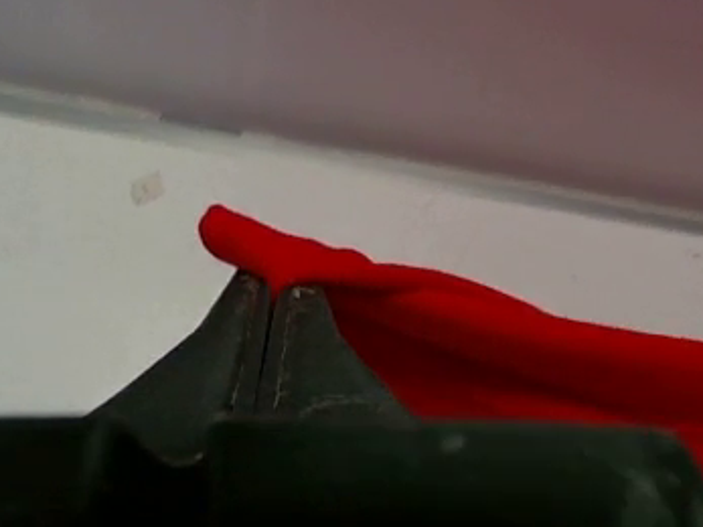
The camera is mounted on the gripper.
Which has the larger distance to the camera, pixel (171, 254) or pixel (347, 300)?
Pixel (171, 254) is deeper.

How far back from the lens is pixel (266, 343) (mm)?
Around 105 millimeters.

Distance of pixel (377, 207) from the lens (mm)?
Estimated at 712 millimeters.

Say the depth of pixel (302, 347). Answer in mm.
Close to 103 millimeters.

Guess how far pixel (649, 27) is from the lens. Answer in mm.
Around 584 millimeters.

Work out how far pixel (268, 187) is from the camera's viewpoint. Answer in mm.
Close to 698 millimeters.

